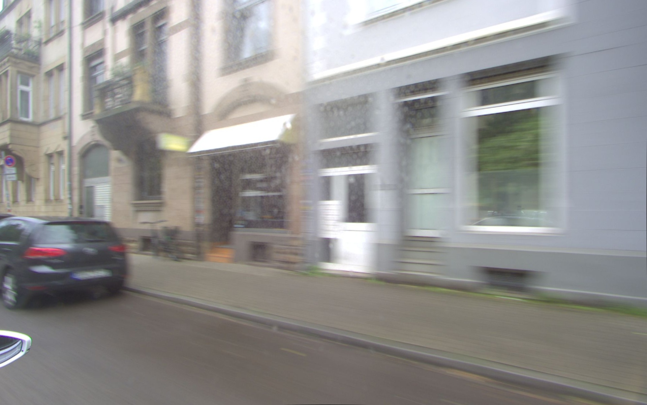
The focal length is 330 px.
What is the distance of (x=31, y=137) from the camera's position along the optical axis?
15.5 m

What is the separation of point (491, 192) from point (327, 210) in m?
3.35

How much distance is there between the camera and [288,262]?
25.2 ft

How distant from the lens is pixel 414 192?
7172 millimetres

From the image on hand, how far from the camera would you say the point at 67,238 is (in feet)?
18.0

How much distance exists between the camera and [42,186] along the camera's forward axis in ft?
51.6

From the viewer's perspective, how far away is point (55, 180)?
606 inches

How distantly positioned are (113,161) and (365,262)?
33.5ft

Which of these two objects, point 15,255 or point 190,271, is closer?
point 15,255

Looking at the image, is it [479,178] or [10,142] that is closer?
[479,178]

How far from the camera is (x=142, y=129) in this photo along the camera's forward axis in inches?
419

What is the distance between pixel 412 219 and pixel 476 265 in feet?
6.15

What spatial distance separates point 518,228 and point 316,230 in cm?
389

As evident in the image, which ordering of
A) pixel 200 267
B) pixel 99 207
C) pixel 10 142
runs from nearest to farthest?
pixel 200 267 → pixel 99 207 → pixel 10 142

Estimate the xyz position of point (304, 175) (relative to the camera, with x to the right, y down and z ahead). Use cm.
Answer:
(-44, -72, 758)

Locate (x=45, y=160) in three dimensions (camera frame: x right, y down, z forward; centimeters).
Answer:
(-1304, -219, 1553)

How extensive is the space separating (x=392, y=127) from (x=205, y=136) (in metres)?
5.26

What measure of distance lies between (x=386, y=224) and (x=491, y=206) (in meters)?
1.89

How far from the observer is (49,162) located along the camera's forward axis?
15268mm

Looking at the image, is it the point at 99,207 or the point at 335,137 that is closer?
the point at 335,137

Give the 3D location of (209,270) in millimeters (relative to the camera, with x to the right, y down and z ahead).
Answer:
(-2742, 1423, 7921)

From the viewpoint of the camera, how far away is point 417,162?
7.18m

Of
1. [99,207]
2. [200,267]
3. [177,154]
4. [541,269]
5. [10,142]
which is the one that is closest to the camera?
[541,269]
